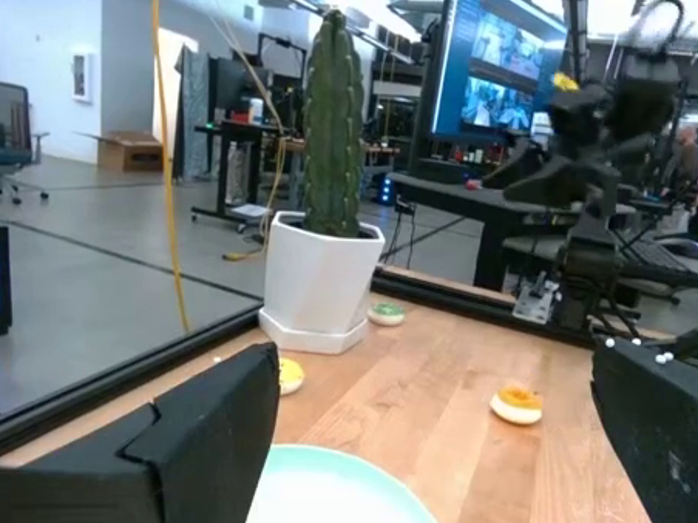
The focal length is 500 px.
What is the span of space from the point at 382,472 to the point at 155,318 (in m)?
2.419

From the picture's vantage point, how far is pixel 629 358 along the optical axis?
8.7 centimetres

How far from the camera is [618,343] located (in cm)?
9.5

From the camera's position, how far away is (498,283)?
1.127 metres

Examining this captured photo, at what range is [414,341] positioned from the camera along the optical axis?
2.102ft

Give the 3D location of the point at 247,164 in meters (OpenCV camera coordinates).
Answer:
(-0.939, -0.914, 4.793)

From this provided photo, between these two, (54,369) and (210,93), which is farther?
(210,93)

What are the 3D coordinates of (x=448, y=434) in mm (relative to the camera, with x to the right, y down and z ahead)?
(91, 158, 450)

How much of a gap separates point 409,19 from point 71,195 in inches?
146.61

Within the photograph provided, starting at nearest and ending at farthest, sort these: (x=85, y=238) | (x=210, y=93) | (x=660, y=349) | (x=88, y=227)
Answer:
1. (x=660, y=349)
2. (x=85, y=238)
3. (x=88, y=227)
4. (x=210, y=93)

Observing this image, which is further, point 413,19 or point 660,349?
point 413,19

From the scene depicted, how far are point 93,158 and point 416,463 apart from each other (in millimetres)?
6381

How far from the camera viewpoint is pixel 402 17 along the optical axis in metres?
5.005

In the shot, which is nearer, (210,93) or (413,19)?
(210,93)

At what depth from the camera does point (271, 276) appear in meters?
0.597

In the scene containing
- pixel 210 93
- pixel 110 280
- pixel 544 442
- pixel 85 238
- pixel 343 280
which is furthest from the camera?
pixel 210 93

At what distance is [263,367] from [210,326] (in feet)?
1.640

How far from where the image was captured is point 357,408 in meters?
0.474

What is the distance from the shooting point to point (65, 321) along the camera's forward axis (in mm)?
2406

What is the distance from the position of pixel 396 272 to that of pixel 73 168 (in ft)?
19.596

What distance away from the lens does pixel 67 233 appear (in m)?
3.794

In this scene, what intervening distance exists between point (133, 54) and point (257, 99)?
2322 mm

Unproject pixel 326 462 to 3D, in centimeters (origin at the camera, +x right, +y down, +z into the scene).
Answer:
(-1.6, 14.8, 36.8)
